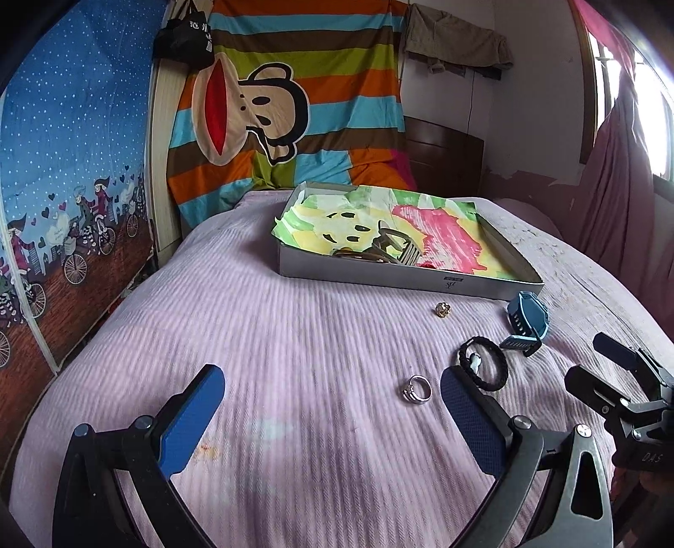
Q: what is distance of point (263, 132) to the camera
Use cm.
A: Maybe 111.2 cm.
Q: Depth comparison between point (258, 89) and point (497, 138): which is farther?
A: That would be point (497, 138).
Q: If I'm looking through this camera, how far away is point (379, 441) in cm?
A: It's about 12.4 cm away.
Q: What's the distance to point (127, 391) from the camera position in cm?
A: Close to 10.0 cm.
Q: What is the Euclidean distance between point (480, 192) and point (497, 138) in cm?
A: Around 44.3 cm, point to point.
